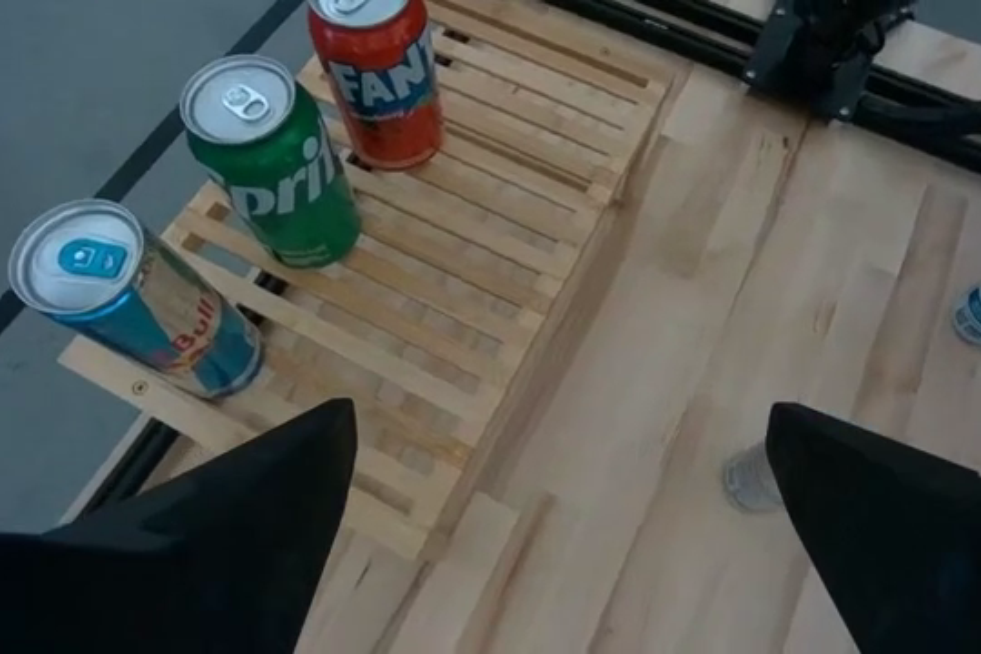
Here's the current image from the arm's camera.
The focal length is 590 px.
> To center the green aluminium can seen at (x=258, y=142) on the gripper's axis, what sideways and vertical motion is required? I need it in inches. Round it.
left 5; up 2
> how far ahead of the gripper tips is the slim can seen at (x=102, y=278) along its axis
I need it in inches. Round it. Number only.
5
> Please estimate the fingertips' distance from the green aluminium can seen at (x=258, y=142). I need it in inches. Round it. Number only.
9
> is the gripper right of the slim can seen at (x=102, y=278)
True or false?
True.
